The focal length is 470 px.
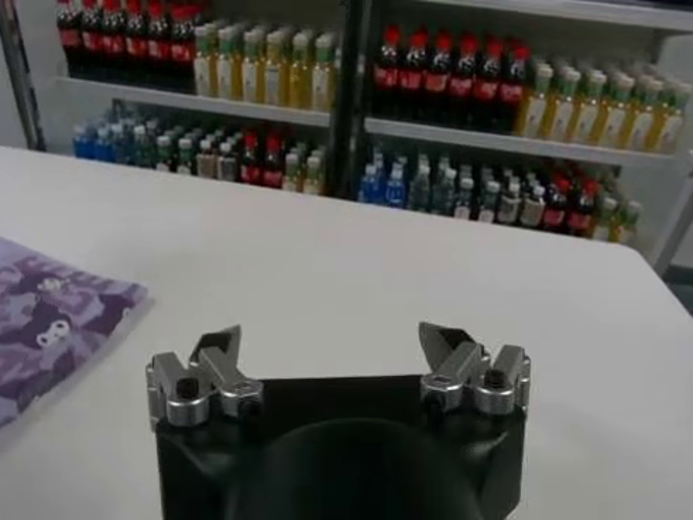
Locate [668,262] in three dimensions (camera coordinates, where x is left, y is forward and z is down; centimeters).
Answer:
(-87.8, 127.5, 0.6)

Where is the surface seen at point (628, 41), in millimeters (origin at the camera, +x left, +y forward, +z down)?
(-904, 1503, -698)

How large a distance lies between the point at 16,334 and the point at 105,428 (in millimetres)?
132

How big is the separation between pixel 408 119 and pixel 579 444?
1182mm

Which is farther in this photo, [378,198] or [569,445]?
[378,198]

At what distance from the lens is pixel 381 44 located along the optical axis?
1318 mm

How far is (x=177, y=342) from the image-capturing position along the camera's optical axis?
1.271ft

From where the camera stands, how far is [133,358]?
36.8 cm

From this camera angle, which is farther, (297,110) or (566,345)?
(297,110)

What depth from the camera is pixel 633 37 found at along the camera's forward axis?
1.497m

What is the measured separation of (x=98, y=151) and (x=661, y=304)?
5.267 feet

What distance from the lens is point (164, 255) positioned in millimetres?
501

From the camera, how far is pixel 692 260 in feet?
7.180

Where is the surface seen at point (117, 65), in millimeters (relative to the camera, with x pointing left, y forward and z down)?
(710, 1442, -601)

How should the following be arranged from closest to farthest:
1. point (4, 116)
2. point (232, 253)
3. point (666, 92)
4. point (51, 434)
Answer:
point (51, 434), point (232, 253), point (666, 92), point (4, 116)

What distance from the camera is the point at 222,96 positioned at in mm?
1432

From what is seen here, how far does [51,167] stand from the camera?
2.189 ft

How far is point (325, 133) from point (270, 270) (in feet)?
4.017

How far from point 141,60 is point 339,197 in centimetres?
73.1

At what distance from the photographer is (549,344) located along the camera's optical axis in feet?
1.428

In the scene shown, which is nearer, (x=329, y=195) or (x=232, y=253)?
(x=232, y=253)

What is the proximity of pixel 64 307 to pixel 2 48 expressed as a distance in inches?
91.37

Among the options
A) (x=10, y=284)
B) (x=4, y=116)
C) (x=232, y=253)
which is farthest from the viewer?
(x=4, y=116)
